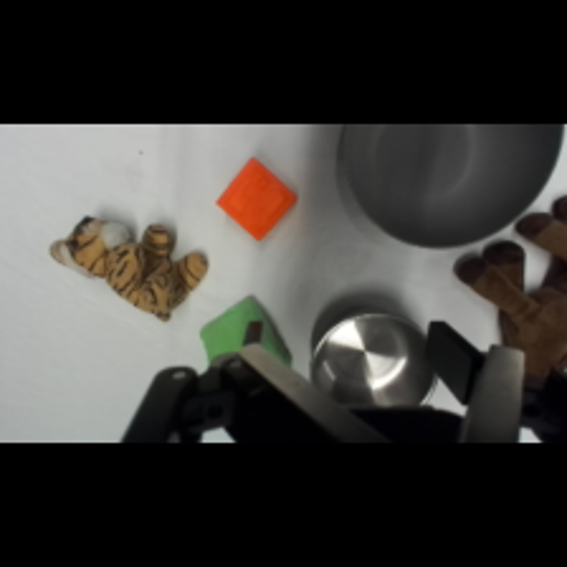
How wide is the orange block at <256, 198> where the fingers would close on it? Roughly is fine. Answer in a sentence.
Side to side, the width of the orange block at <256, 198> is about 5 centimetres.
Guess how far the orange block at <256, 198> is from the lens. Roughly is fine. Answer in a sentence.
Along the camera's viewing axis, the orange block at <256, 198> is 29 centimetres out.
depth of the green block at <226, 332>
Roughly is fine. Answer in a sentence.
By my estimate, the green block at <226, 332> is 35 centimetres from the camera.
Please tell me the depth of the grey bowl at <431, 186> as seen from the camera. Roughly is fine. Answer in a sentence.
From the lens, the grey bowl at <431, 186> is about 31 centimetres away.
